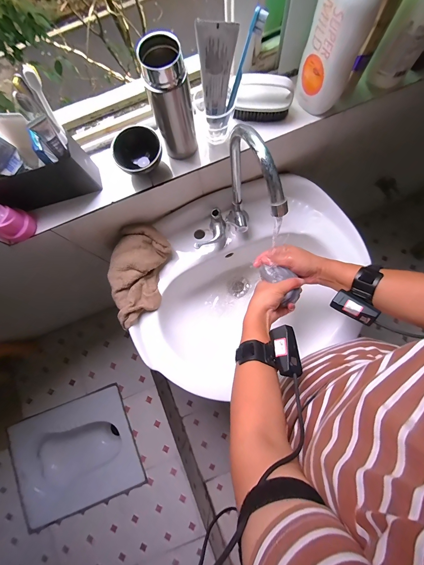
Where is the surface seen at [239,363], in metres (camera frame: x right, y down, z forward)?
(0.041, 0.121, 0.384)

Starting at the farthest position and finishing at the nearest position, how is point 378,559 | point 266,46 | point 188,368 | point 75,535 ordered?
point 75,535
point 188,368
point 266,46
point 378,559

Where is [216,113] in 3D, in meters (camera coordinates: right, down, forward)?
(0.007, -0.280, 0.428)

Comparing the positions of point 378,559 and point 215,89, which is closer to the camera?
point 378,559

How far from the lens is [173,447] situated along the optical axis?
3.553 ft

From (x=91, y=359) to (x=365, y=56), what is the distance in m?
1.312

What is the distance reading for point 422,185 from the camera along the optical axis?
140.7 cm

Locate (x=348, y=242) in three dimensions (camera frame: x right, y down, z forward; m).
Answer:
(0.309, -0.091, 0.584)

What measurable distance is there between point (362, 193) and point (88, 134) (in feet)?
4.684

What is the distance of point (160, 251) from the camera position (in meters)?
0.586

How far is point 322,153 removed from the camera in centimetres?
135.3

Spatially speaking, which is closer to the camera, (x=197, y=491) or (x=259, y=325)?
(x=259, y=325)

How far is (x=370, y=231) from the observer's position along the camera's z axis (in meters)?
1.412

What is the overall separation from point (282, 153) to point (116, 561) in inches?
76.41

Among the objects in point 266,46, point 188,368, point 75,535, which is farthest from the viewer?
point 75,535

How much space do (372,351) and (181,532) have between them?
3.598 feet

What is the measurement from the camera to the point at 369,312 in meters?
0.417

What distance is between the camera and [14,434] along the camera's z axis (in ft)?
3.733

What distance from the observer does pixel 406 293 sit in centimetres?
40.1

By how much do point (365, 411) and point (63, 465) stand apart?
4.513 ft

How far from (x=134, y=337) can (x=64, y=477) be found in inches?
39.67

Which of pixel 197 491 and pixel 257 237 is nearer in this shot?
pixel 257 237

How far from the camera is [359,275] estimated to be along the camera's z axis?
0.442 meters
